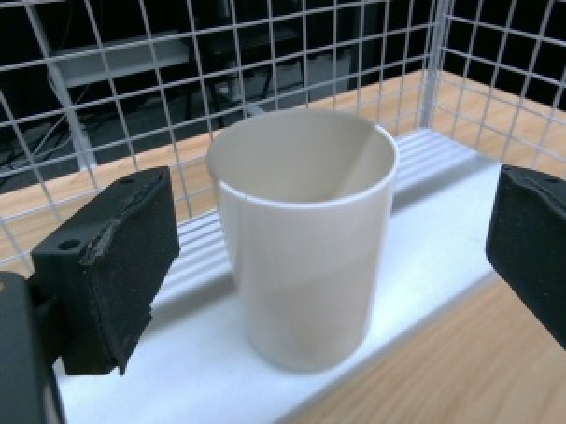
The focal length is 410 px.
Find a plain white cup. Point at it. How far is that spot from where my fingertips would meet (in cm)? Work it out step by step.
Where the fingertips would meet: at (341, 227), depth ≈ 11.4 cm
Plain white cup: at (303, 247), depth ≈ 13.6 cm
Ahead = object depth - fingertip depth = 13.6 - 11.4 = 2.2 cm
Right of the fingertips ≈ -1.1 cm
Down from the fingertips ≈ 0.8 cm
Straight-line distance = √(ahead² + right² + down²) = √(2.2² + (-1.1)² + 0.8²) = 2.6 cm
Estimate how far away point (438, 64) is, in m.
0.344
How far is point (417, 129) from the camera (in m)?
0.380
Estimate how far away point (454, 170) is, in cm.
32.2
